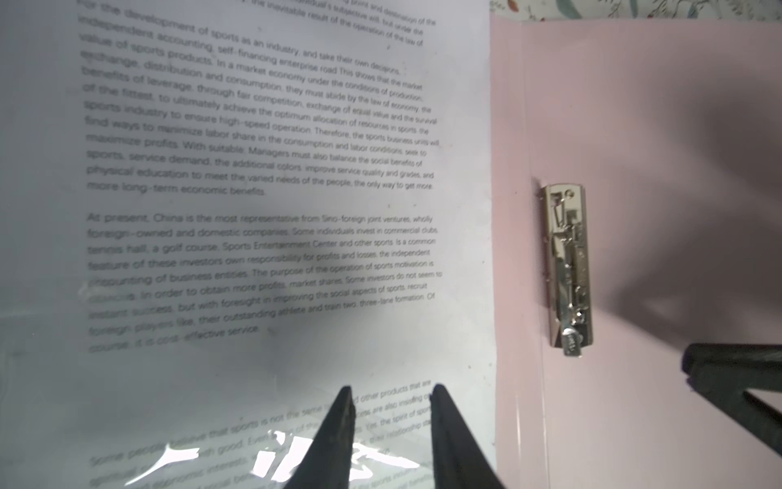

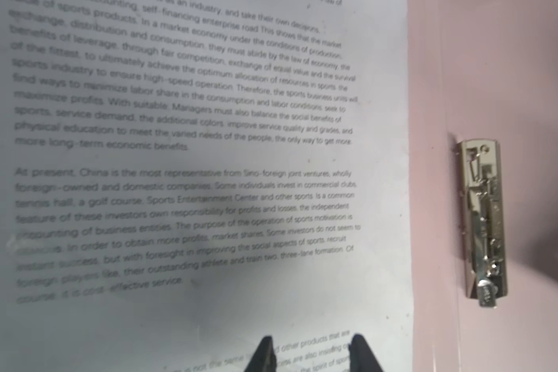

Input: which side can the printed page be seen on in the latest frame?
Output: left
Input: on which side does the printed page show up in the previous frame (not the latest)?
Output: left
